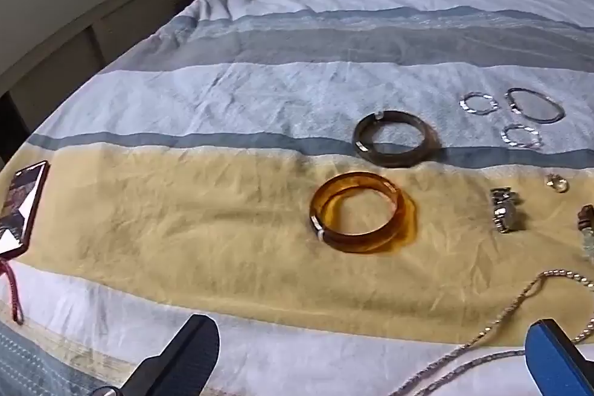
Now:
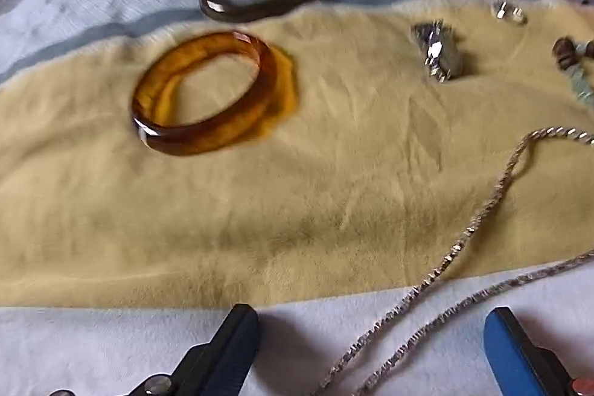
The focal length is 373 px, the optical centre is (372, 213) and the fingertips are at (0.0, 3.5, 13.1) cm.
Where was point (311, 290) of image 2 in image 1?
[409, 336]
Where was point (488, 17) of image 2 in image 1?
[542, 185]
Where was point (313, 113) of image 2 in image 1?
[424, 244]
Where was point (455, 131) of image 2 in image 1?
[500, 267]
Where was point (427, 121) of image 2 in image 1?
[486, 259]
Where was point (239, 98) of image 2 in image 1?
[382, 226]
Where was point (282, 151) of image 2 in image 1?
[405, 263]
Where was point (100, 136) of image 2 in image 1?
[284, 224]
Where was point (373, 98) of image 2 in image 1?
[458, 241]
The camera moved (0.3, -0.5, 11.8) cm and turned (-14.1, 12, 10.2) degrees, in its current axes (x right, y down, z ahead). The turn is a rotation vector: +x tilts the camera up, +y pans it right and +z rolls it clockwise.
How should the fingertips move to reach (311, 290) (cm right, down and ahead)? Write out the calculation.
In image 1: (409, 336)
Lens distortion: too large to triangulate
Estimated depth ≈ 11.6 cm
Right of the camera = (x - centre x) * depth / focal length = (311 - 372) * 11.6 / 373 = -1.9 cm
Down from the camera = (y - centre y) * depth / focal length = (290 - 213) * 11.6 / 373 = 2.4 cm
From the fingertips = (right, down, depth) - fingertips = (-1.9, 2.4, 11.6) - (0.0, 3.5, 13.1) = (-1.9, -1.1, -1.5) cm
If I closed now, would that point be between the fingertips? maybe
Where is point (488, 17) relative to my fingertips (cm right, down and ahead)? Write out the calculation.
In image 1: (542, 185)
Lens distortion: too large to triangulate
Estimated depth ≈ 18.7 cm
Right of the camera ≈ 6.7 cm
Down from the camera ≈ -11.3 cm
From the fingertips = (right, down, depth) - fingertips = (6.7, -11.3, 18.7) - (0.0, 3.5, 13.1) = (6.7, -14.8, 5.6) cm
If I closed now, would that point be between the fingertips? no
